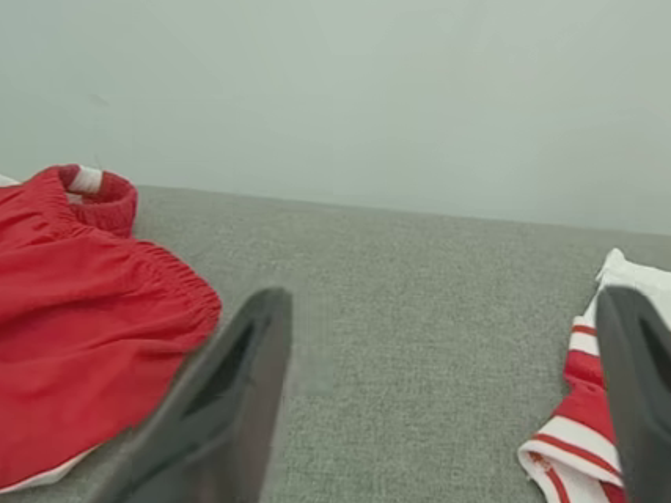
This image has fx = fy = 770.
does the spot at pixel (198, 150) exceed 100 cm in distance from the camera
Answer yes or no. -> No
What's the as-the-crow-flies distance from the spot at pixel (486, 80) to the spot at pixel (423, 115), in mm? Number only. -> 55
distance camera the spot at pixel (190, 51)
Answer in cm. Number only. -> 59.7
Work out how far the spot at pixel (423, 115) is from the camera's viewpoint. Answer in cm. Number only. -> 59.4
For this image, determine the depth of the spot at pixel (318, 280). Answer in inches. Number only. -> 14.5
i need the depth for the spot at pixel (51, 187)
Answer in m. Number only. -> 0.364
